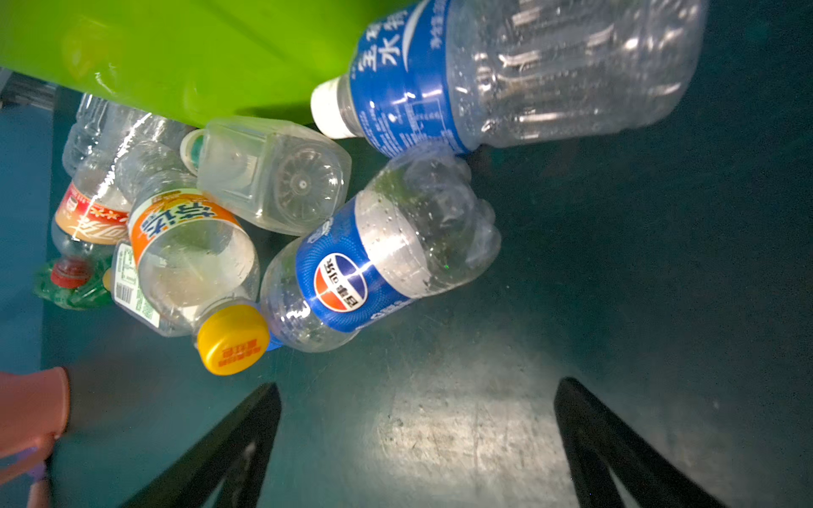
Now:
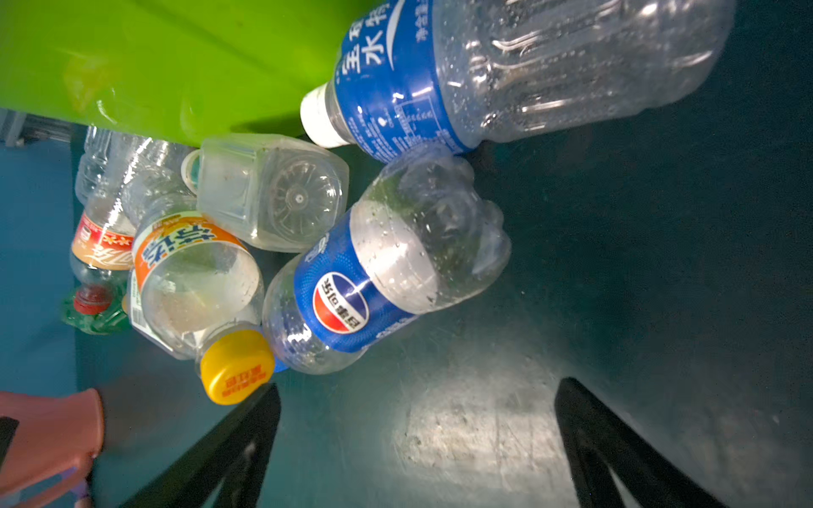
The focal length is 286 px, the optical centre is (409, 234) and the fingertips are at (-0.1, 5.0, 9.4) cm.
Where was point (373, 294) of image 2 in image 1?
[373, 275]
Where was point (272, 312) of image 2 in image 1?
[272, 289]
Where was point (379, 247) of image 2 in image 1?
[383, 232]
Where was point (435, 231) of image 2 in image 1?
[436, 219]
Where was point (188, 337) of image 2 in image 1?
[184, 310]
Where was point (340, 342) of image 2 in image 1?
[336, 320]
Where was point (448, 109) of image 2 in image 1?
[454, 111]
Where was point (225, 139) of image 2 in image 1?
[233, 121]
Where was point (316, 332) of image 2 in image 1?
[315, 309]
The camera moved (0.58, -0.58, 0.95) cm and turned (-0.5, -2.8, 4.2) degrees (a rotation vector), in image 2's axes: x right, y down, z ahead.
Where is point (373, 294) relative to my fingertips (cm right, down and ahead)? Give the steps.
In image 1: (373, 275)
Lens distortion: small
Without the rotation = (373, 275) rotated by (0.5, 2.8, -4.2) degrees = (390, 274)
Shift in y = 274 − 294 = -20 px
Pixels from centre = 274 − 234 = 40 px
Depth = (focal length × move down − pixels from centre × move ahead) ÷ shift = (286 × (-0.58) − 40 × 0.95) ÷ (-20) = (-165.88 − 38) ÷ (-20) = -203.88 ÷ (-20) = 10.2 cm
Right of the camera = (x − centre x) × depth ÷ focal length = (373 − 409) × 10.2 ÷ 286 = -1.3 cm
Down from the camera = (y − centre y) × depth ÷ focal length = (294 − 234) × 10.2 ÷ 286 = 2.1 cm
Offset = (right, down, depth) − fingertips = (-1.3, 2.1, 10.2) − (-0.1, 5.0, 9.4) = (-1.2, -2.9, 0.8) cm
Between the fingers? no
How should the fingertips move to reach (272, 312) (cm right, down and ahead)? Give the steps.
In image 1: (272, 289)
Lens distortion: small
Without the rotation = (272, 289) rotated by (0.5, 2.8, -4.2) degrees = (293, 294)
Shift in x = 293 − 272 = 21 px
Pixels from centre = 293 − 409 = -116 px
Depth = (focal length × move right − pixels from centre × move ahead) ÷ shift = (286 × 0.58 − (-116) × 0.95) ÷ 21 = (165.88 − (-110.2)) ÷ 21 = 276.08 ÷ 21 = 13.1 cm
Right of the camera ≈ -6.3 cm
Down from the camera ≈ 3.4 cm
Offset = (right, down, depth) − fingertips = (-6.3, 3.4, 13.1) − (-0.1, 5.0, 9.4) = (-6.2, -1.6, 3.7) cm
Between the fingers? no
